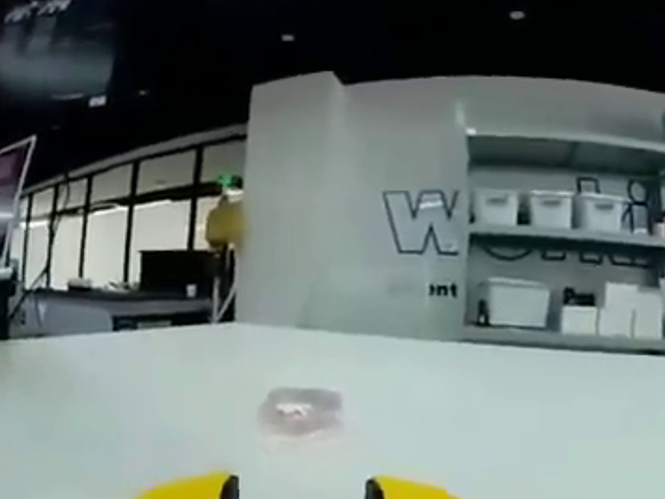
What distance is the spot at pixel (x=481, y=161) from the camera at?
260.3 centimeters.
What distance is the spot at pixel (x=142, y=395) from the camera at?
38.0 centimeters.
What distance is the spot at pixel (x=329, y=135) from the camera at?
293.6 centimeters.
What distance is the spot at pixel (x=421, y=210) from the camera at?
281.0 centimeters.
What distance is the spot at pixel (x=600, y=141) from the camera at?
192.9 centimeters.
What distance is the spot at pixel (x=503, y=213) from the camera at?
218.2 centimeters.
